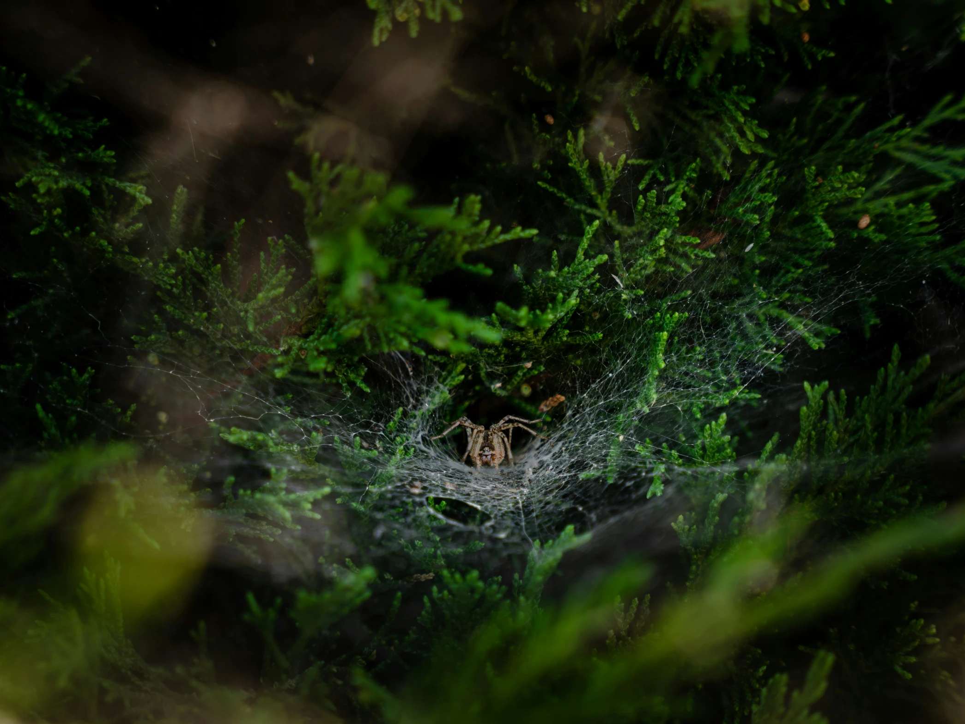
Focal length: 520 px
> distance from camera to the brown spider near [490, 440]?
About 0.127 meters
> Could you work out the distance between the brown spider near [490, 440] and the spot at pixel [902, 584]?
About 0.091 meters
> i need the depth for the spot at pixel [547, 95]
About 0.099 meters
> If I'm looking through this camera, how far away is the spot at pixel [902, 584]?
About 0.106 meters
